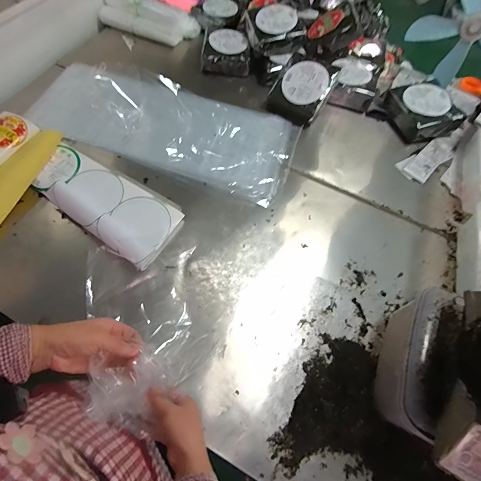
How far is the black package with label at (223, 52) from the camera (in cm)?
127.2
